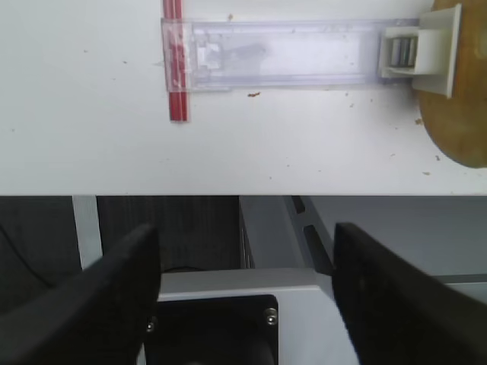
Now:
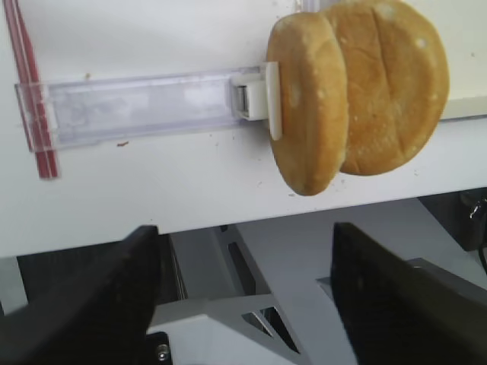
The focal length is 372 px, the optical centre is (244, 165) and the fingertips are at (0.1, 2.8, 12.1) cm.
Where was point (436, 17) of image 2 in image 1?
out of view
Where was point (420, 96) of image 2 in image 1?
out of view
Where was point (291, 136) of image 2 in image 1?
[469, 95]
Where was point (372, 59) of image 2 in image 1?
out of view
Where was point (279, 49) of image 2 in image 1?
out of view
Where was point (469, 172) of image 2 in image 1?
out of view
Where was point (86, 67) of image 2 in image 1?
[229, 7]
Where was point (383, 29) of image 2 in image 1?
out of view
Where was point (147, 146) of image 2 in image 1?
[278, 99]
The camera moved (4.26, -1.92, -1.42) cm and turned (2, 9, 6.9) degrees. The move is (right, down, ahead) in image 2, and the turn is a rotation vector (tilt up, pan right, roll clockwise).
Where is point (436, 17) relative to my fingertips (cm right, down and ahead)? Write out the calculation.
In image 1: out of view, so can't triangulate
Depth by eye ≈ 24.9 cm
Right of the camera ≈ 12.7 cm
Down from the camera ≈ -9.8 cm
From the fingertips = (right, down, depth) − fingertips = (12.7, -9.8, 24.9) − (0.1, 2.8, 12.1) = (12.6, -12.6, 12.8) cm
Would closing now pinch that exact spot? no
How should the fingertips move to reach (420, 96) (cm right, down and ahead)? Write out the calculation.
In image 1: out of view, so can't triangulate
Depth by eye ≈ 16.8 cm
Right of the camera = (x − centre x) × depth / focal length = (420 − 244) × 16.8 / 372 = 7.9 cm
Down from the camera = (y − centre y) × depth / focal length = (96 − 165) × 16.8 / 372 = -3.1 cm
From the fingertips = (right, down, depth) − fingertips = (7.9, -3.1, 16.8) − (0.1, 2.8, 12.1) = (7.8, -5.9, 4.7) cm
Would closing now pinch that exact spot? no
